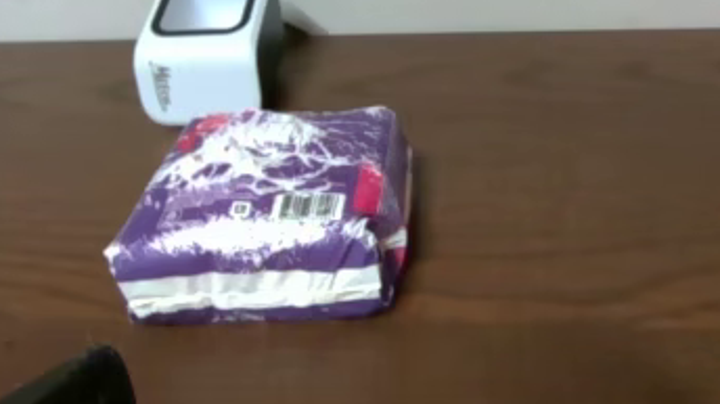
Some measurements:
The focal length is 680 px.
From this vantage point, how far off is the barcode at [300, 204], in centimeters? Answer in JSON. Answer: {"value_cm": 32.0}
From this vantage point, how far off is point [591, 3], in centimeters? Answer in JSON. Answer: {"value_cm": 56.0}
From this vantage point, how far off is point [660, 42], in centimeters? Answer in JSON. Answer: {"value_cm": 53.9}
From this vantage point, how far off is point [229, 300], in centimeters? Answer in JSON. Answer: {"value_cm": 33.1}
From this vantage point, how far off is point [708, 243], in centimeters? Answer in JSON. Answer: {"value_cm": 34.1}
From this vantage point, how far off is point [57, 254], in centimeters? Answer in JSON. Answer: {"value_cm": 41.3}
